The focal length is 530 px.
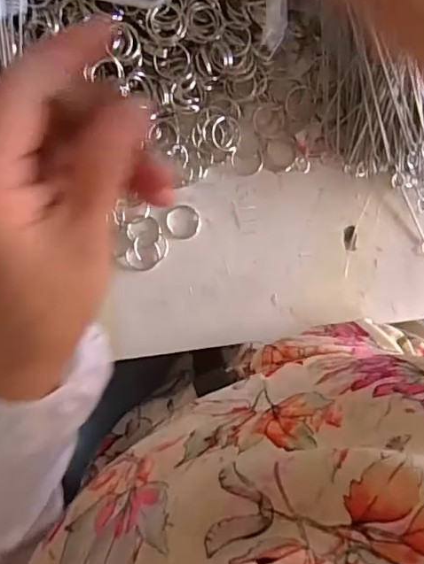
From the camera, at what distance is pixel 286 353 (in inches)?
14.05

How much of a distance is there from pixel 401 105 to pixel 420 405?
212 mm

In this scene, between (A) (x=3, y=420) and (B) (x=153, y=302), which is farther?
(B) (x=153, y=302)

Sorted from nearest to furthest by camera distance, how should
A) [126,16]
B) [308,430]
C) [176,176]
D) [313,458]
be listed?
[313,458] → [308,430] → [126,16] → [176,176]

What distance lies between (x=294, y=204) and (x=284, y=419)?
7.22 inches

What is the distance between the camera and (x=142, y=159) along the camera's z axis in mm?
201

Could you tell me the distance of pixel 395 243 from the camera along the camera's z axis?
0.40 metres

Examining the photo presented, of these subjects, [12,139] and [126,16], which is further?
[126,16]

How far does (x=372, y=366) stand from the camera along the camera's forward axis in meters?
0.26

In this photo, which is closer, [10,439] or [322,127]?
[10,439]

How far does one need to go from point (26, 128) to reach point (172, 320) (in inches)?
8.81

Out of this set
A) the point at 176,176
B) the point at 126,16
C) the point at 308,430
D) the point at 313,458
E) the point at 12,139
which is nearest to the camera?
the point at 12,139

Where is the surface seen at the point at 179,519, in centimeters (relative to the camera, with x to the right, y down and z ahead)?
(-1.3, 9.7, 22.5)

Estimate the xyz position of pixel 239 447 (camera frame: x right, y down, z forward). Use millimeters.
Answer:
(12, 74, 245)

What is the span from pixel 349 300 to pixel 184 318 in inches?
4.85

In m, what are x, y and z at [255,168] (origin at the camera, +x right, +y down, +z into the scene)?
(0.032, -0.085, 0.393)

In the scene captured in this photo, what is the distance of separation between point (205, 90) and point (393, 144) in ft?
0.45

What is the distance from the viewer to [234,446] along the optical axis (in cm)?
24.8

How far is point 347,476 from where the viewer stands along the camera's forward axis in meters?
0.20

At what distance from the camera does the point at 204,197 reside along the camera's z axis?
0.39 meters

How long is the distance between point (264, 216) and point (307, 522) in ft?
0.76

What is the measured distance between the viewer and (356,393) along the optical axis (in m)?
0.25

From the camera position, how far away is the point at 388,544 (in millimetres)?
189
